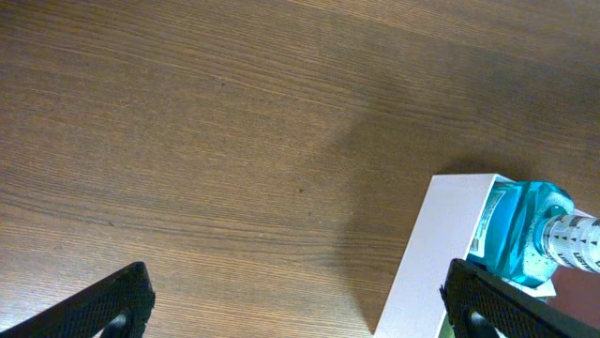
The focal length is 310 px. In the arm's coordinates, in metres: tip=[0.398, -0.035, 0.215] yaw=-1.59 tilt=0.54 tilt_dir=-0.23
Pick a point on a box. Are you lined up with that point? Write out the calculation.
Box: pixel (413, 314)
Spot straight below the gripper: (273, 216)
Offset right in the picture: about 0.132 m
Offset up in the picture: about -0.088 m
Picture right, in the arm's axes = (cos(yaw), sin(yaw)) = (cos(-1.59), sin(-1.59)) = (-0.019, -1.000)
Picture up, in the arm's axes = (-sin(yaw), cos(yaw)) = (1.000, -0.019)
Move = offset right * picture right + offset up * picture up = 0.132 * (-0.019, -1.000) + (-0.088) * (1.000, -0.019) = (-0.091, -0.130) m
Target = tip + move = (0.398, -0.035) + (-0.091, -0.130) = (0.307, -0.165) m
Length of the move = sqrt((-0.091)^2 + (-0.130)^2) = 0.159 m
Lined up (within 0.02 m)? 0.159 >= 0.02, so no
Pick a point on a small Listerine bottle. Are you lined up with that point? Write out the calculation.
Small Listerine bottle: pixel (532, 238)
Spot straight below the gripper: (273, 216)
Offset right in the picture: about 0.172 m
Offset up in the picture: about -0.004 m
Picture right, in the arm's axes = (cos(yaw), sin(yaw)) = (cos(-1.59), sin(-1.59)) = (-0.019, -1.000)
Picture up, in the arm's axes = (-sin(yaw), cos(yaw)) = (1.000, -0.019)
Move = offset right * picture right + offset up * picture up = 0.172 * (-0.019, -1.000) + (-0.004) * (1.000, -0.019) = (-0.007, -0.172) m
Target = tip + move = (0.398, -0.035) + (-0.007, -0.172) = (0.391, -0.207) m
Length of the move = sqrt((-0.007)^2 + (-0.172)^2) = 0.172 m
Lined up (within 0.02 m)? 0.172 >= 0.02, so no
